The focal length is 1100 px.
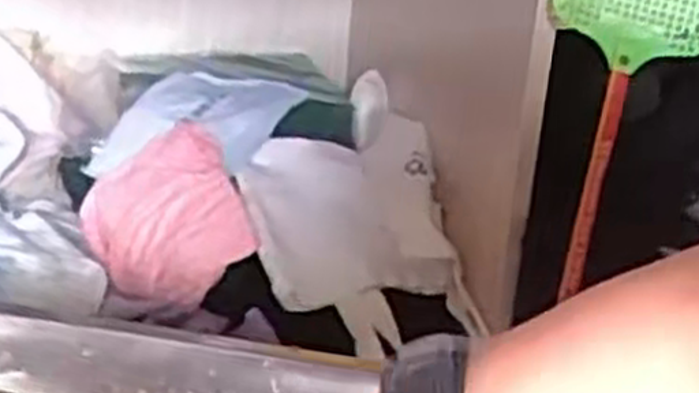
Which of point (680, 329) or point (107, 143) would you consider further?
point (107, 143)

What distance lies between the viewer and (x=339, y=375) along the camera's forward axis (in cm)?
53.9

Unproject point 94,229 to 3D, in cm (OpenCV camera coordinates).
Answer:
(-24.3, 3.1, 107.8)

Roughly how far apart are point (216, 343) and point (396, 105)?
774mm

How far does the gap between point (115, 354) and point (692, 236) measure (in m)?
0.63

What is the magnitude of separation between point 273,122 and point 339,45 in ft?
1.13

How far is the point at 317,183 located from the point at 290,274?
136 millimetres

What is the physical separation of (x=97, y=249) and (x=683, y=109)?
1.905ft

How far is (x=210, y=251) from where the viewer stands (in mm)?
1038

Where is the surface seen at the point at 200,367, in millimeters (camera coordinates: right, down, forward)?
(-72, 83, 542)

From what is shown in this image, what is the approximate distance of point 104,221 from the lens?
1.05m

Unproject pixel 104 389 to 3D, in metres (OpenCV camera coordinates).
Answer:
(-0.119, 0.094, 0.553)

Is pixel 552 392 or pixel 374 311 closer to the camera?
pixel 552 392

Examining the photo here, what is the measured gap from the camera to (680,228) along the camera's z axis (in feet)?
3.28

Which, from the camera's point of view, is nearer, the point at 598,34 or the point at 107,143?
the point at 598,34

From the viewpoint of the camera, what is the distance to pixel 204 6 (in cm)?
129.2

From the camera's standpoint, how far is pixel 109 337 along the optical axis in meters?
0.55

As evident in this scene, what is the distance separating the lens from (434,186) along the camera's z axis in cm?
115.8

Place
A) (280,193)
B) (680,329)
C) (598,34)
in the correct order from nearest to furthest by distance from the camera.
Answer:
(680,329)
(598,34)
(280,193)

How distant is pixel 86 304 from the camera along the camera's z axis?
0.99m

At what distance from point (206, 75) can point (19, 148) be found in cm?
23.0

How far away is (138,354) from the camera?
1.791ft

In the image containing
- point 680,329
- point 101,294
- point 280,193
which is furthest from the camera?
point 280,193
